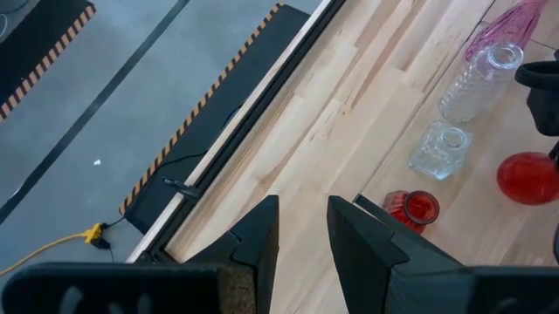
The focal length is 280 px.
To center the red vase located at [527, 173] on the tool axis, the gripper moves 28.9 centimeters to the right and 7.6 centimeters down.
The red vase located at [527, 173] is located 37.0 centimeters from the end effector's fingertips.
